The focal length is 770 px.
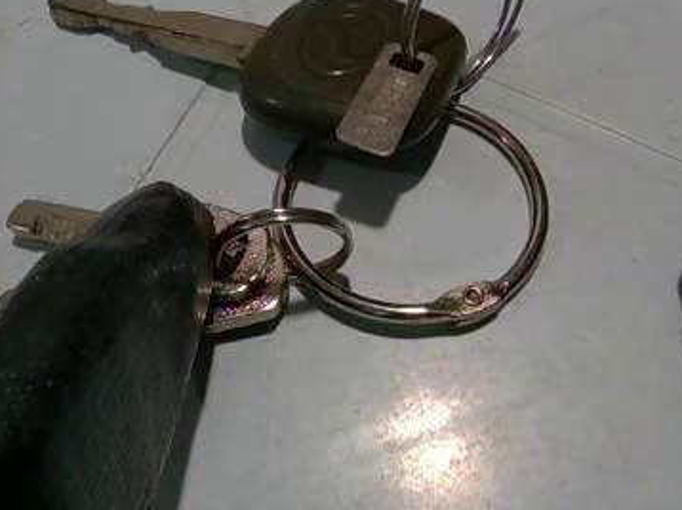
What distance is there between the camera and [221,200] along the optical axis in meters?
0.116

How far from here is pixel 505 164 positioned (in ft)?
0.382

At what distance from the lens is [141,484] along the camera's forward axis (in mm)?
83

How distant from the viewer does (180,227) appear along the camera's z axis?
92 mm

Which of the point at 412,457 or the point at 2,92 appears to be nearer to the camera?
the point at 412,457

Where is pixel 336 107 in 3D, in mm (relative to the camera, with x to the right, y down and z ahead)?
(-1, -21, 110)

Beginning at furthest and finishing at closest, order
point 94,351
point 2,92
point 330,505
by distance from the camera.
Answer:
point 2,92 > point 330,505 > point 94,351

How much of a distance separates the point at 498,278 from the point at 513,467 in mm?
26

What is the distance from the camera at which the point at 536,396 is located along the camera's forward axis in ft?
0.328

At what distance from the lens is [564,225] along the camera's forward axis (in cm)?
11.2

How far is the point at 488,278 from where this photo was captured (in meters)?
0.108

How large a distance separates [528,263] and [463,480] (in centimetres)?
3.1

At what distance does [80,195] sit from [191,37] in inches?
1.30

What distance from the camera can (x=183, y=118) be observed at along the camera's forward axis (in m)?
0.123

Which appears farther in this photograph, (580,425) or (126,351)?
(580,425)

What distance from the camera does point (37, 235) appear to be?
11.2cm

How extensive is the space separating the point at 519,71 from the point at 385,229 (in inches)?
1.51

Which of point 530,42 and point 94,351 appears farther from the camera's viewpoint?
point 530,42

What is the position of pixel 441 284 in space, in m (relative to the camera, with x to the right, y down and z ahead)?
(0.014, 0.004, 0.108)

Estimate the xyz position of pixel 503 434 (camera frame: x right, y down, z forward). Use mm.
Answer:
(20, 22, 98)

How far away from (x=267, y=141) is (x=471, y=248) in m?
0.036

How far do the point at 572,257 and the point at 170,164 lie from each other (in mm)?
62

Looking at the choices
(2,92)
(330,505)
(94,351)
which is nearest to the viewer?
(94,351)
